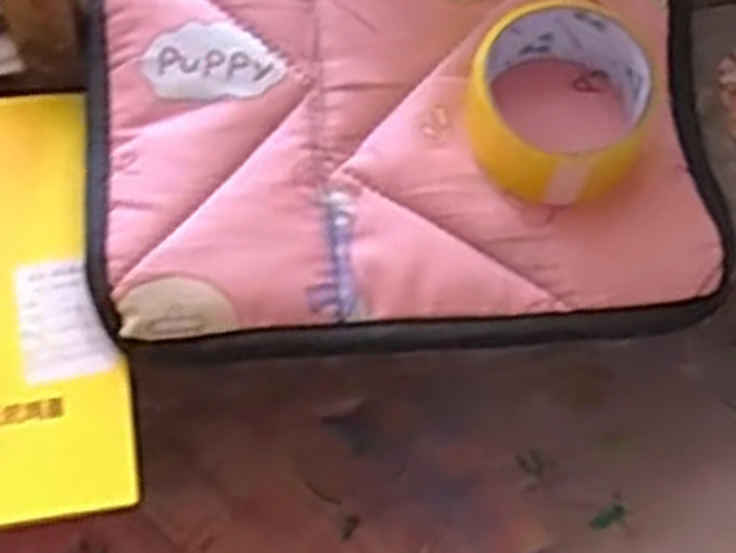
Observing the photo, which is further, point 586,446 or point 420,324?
point 586,446

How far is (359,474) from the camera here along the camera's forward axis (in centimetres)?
67.0

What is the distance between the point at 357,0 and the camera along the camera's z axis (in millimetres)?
612

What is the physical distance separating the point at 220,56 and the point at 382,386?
0.724ft

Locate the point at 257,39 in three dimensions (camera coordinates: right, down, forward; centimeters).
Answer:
(-5.5, -11.8, 59.7)

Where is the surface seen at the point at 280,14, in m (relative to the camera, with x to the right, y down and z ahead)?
(-0.044, -0.132, 0.606)

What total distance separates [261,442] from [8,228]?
19.0 cm

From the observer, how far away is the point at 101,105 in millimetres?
584

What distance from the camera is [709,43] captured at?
67.7cm

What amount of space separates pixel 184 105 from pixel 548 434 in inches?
10.81

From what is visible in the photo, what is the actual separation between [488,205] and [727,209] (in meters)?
0.116

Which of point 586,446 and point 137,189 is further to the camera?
point 586,446

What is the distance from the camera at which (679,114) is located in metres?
0.595

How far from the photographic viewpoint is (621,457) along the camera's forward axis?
0.670 meters

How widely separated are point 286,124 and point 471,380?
0.672 ft

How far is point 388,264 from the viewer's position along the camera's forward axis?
556 millimetres

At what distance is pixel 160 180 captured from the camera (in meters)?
0.562

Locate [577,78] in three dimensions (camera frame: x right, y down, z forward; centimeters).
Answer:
(10.6, -10.0, 60.6)

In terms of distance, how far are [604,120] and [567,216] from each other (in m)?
0.063

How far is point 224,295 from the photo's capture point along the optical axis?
540mm

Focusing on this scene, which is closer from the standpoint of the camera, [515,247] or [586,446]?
[515,247]
